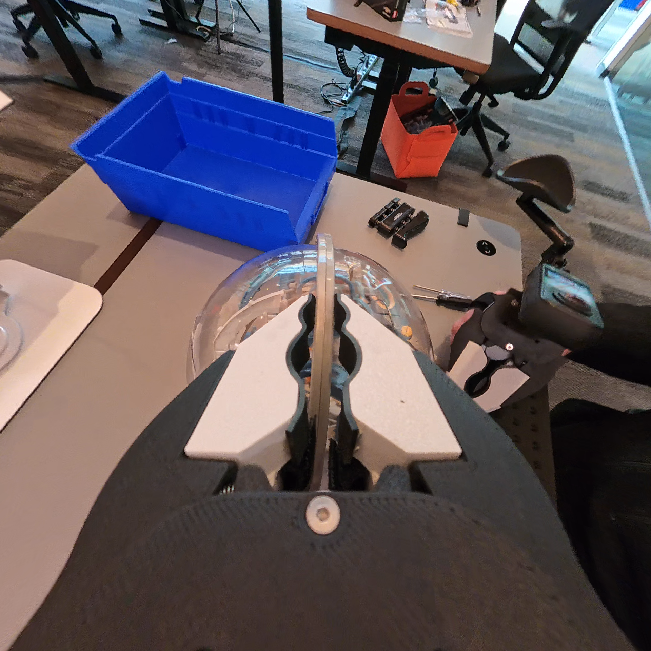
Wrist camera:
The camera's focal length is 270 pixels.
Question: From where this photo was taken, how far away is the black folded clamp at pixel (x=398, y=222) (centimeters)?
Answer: Around 45.6 centimeters.

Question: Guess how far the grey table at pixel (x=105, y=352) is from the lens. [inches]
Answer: Around 13.0 inches.

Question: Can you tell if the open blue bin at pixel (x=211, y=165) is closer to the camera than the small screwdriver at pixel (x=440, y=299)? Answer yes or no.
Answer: No.

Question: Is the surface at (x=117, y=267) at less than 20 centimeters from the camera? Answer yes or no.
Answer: No.

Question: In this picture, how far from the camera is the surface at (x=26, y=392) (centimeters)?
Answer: Around 29.8 centimeters.

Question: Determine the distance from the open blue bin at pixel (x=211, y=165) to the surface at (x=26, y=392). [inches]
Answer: Around 16.7 inches.

